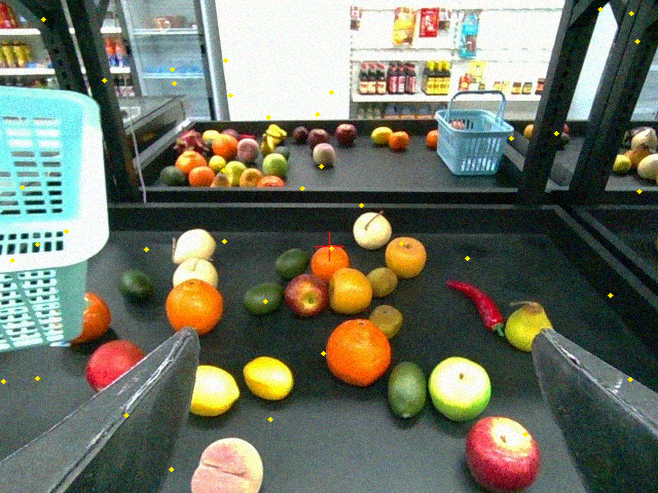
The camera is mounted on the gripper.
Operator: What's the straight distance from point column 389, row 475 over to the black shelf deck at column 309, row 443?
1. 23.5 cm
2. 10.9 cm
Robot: 2
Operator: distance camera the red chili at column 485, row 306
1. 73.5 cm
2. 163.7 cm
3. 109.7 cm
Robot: 1
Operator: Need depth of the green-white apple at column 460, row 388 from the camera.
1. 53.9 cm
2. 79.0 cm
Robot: 1
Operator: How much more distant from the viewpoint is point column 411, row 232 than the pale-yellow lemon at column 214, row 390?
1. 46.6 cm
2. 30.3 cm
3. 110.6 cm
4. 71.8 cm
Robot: 1
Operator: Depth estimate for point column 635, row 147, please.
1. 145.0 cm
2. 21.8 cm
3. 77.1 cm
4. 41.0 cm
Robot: 1
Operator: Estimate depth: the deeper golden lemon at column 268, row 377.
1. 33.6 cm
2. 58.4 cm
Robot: 2
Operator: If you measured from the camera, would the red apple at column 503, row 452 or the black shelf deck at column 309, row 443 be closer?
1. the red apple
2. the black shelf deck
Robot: 1
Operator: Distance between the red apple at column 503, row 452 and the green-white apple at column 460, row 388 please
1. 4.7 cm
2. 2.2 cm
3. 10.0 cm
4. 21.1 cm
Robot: 3
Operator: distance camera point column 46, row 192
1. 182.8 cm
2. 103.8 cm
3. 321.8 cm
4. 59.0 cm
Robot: 4
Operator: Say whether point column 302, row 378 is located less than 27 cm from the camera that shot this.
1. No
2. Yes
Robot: 1
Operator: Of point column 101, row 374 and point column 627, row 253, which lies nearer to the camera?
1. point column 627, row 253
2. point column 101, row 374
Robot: 2
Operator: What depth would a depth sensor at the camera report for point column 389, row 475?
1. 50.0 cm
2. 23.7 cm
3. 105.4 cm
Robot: 1
